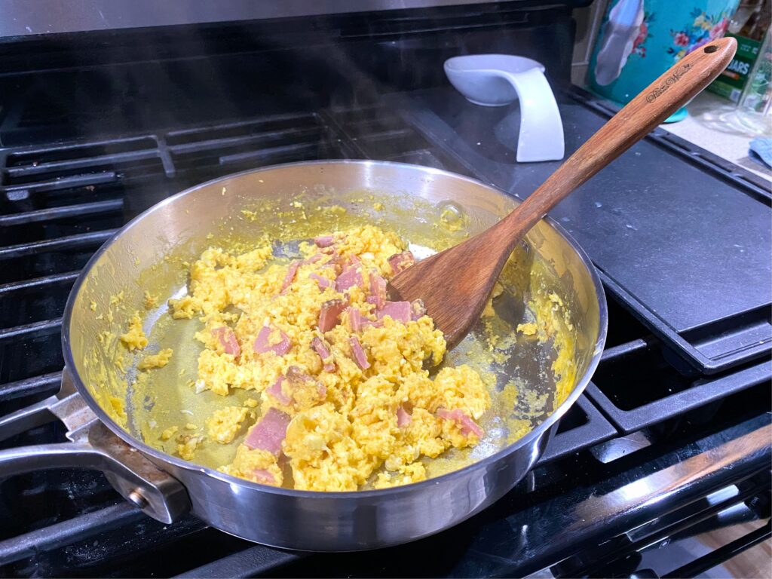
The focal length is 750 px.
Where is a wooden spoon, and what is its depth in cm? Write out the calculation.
Position in the image: (492, 248)
Edges: (427, 307), (730, 38)
Size in pixels = √((730 − 427)² + (307 − 38)²) = 405 px
Actual size ≈ 23.5 cm
Distance from the camera = focal length × actual size / size in pixels = 750 × 23.5 / 405 = 43.5 cm
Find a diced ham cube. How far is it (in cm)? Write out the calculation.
Position in the image: (268, 431)
Edges: (253, 449), (284, 413)
Size in pixels = √((284 − 253)² + (449 − 413)²) = 48 px
Actual size ≈ 2.4 cm
Distance from the camera = focal length × actual size / size in pixels = 750 × 2.4 / 48 = 37.5 cm
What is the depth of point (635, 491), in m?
0.364
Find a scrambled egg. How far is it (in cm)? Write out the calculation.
Position in the image: (322, 367)
Edges: (183, 296), (473, 445)
Size in pixels = √((473 − 183)² + (445 − 296)²) = 326 px
Actual size ≈ 18.5 cm
Distance from the camera = focal length × actual size / size in pixels = 750 × 18.5 / 326 = 42.6 cm
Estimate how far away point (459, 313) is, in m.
0.452
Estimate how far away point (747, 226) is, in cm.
49.0
